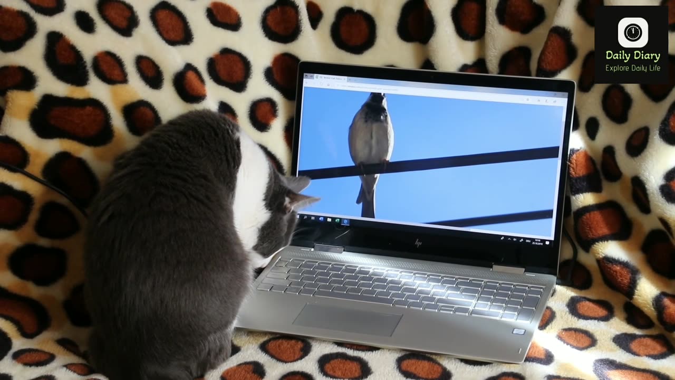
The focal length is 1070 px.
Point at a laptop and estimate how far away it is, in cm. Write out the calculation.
Pixel: (422, 210)
Edge pixels: (298, 334), (551, 81)
Apparent size = sqrt((551 - 298)^2 + (334 - 81)^2) = 358 px
Actual size: about 45.4 cm
Depth = focal length * actual size / apparent size = 1070 * 45.4 / 358 = 135.7 cm
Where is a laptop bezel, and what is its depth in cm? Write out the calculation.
Pixel: (439, 237)
Edge pixels: (293, 127), (560, 227)
Apparent size = sqrt((560 - 293)^2 + (227 - 127)^2) = 285 px
Actual size: about 36.6 cm
Depth = focal length * actual size / apparent size = 1070 * 36.6 / 285 = 137.4 cm
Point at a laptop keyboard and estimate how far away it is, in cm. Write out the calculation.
Pixel: (405, 288)
Edge pixels: (267, 274), (537, 302)
Apparent size = sqrt((537 - 267)^2 + (302 - 274)^2) = 271 px
Actual size: about 33.3 cm
Depth = focal length * actual size / apparent size = 1070 * 33.3 / 271 = 131.5 cm
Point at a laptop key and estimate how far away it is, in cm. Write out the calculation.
Pixel: (354, 297)
Edge pixels: (315, 293), (393, 302)
Apparent size = sqrt((393 - 315)^2 + (302 - 293)^2) = 79 px
Actual size: about 9.6 cm
Depth = focal length * actual size / apparent size = 1070 * 9.6 / 79 = 130.0 cm
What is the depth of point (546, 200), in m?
1.337
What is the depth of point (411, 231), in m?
1.381
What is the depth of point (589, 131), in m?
1.354
